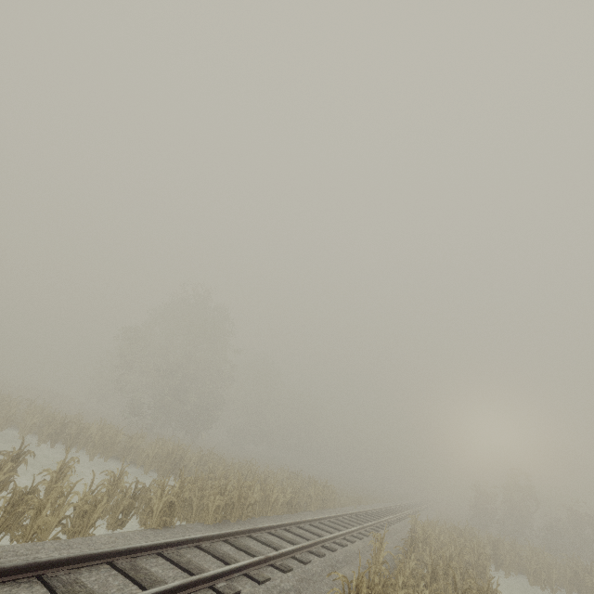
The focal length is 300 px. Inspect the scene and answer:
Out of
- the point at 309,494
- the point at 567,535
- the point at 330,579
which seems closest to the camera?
the point at 330,579

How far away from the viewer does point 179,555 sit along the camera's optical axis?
6.66 meters

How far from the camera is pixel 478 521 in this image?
33188 mm

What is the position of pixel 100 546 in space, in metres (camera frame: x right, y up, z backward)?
(-4.18, -5.31, -6.33)

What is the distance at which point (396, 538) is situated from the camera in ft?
53.2

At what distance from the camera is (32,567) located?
4.65 m

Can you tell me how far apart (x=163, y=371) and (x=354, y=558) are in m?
30.2

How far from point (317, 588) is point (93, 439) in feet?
53.1

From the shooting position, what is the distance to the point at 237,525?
10.7 m

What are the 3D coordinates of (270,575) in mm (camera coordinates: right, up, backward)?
(-631, -6658, -7090)

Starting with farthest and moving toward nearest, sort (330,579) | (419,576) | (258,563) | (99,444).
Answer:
(99,444)
(419,576)
(330,579)
(258,563)

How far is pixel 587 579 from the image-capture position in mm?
15922

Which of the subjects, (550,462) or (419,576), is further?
(550,462)

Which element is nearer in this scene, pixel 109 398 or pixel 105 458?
pixel 105 458

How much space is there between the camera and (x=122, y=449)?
18.9 meters

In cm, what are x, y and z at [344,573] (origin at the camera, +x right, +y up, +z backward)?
(146, -843, -907)

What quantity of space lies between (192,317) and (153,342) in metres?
6.71

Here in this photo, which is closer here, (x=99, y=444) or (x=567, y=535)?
(x=99, y=444)

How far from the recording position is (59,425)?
17.5 m
